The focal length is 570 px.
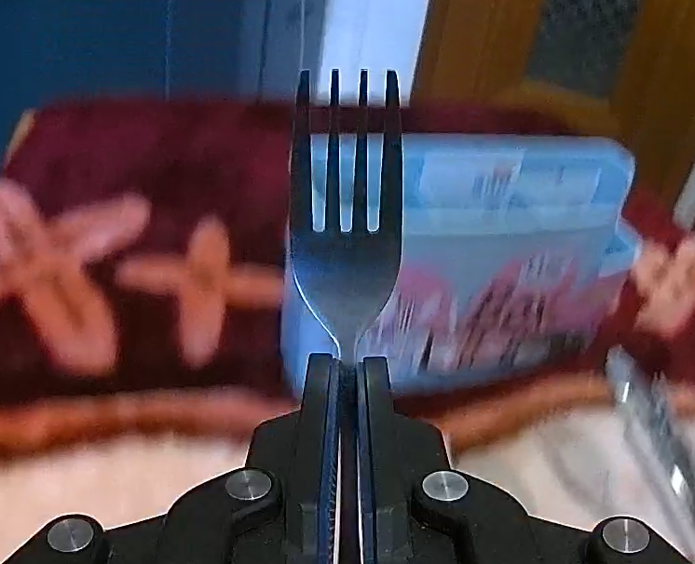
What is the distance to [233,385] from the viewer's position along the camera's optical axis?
28.1 cm

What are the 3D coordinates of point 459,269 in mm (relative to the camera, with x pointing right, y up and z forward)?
(48, 5, 246)

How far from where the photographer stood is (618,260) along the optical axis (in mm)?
289

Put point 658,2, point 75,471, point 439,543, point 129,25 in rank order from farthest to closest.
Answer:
point 658,2
point 129,25
point 75,471
point 439,543

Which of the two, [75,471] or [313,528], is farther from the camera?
[75,471]

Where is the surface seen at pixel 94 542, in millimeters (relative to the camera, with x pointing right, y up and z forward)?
(-32, -34, 63)

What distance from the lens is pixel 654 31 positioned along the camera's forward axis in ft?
4.062

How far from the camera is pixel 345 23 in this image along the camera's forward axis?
155.5 centimetres

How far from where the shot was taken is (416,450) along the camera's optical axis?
88mm

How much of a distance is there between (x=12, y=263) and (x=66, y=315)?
59 mm

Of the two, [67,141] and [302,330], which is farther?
[67,141]

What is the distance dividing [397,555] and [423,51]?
5.192ft

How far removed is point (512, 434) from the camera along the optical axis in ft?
0.911

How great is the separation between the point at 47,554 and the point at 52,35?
76.6 centimetres

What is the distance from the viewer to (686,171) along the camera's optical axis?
56.66 inches

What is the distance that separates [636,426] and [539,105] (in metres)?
1.349

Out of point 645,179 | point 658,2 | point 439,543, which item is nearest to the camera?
point 439,543

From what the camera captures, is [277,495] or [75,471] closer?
[277,495]

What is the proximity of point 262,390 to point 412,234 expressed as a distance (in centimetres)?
11.3

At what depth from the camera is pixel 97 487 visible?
8.75 inches

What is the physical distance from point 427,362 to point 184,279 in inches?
5.74

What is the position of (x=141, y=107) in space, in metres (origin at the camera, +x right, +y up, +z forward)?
(-0.184, 0.151, 0.470)

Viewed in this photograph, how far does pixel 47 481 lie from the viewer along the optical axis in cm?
21.8
